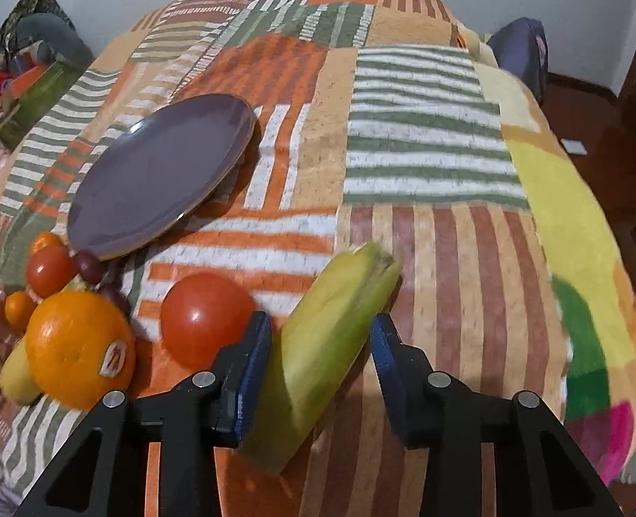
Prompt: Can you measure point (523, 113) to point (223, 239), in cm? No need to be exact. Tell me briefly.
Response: In the real scene, point (523, 113) and point (223, 239) are separated by 30 centimeters, point to point.

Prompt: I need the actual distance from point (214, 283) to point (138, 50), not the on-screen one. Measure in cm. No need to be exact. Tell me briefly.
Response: The segment joining point (214, 283) and point (138, 50) has a length of 52 centimeters.

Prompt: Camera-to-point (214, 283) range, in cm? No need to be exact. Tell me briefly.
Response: The depth of point (214, 283) is 13 centimeters.

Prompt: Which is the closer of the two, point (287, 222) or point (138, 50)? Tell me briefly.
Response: Weighing point (287, 222) against point (138, 50) for camera distance, the nearer is point (287, 222).

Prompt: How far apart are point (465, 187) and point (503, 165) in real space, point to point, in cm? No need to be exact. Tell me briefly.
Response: Measured point to point, point (465, 187) and point (503, 165) are 5 centimeters apart.

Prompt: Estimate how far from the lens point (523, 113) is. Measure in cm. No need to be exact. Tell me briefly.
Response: From the lens, point (523, 113) is about 23 centimeters away.

